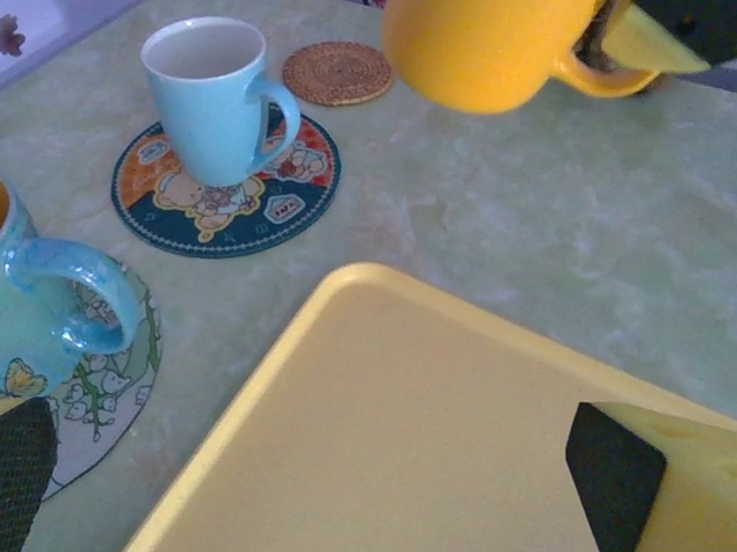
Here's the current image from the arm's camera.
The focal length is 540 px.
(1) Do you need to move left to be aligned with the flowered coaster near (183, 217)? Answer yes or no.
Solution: Yes.
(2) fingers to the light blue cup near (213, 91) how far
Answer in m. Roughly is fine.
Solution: Around 0.27 m.
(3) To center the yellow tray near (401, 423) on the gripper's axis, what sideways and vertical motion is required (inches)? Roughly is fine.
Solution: Right 2 in, down 6 in.
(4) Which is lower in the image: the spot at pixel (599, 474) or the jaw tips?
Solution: The spot at pixel (599, 474).
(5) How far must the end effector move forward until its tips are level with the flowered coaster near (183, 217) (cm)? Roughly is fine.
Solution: Around 28 cm.
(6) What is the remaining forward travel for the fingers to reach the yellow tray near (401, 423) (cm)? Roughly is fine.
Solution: Around 13 cm.
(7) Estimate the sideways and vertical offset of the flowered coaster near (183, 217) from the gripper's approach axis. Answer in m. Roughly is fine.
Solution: Left 0.09 m, down 0.11 m.
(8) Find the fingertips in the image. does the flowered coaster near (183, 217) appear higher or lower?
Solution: Higher.
